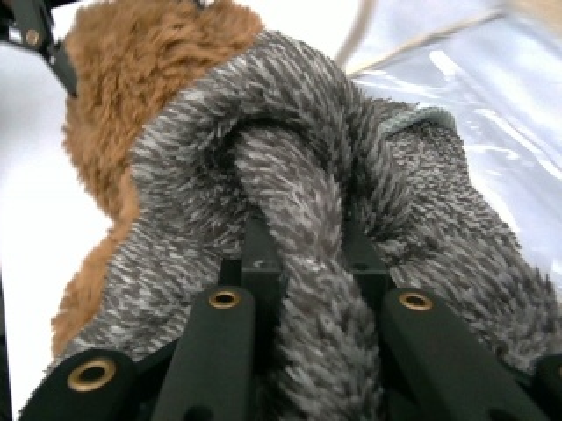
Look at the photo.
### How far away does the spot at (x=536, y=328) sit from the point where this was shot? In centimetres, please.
Around 8.5 centimetres.

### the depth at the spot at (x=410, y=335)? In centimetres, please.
Around 6.1 centimetres.

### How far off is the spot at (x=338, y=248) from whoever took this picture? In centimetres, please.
Around 8.0 centimetres.

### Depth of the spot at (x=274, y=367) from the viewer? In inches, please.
Around 2.7 inches.

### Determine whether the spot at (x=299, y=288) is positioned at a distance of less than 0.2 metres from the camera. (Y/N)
Y.

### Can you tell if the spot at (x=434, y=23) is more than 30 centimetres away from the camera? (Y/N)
Y.

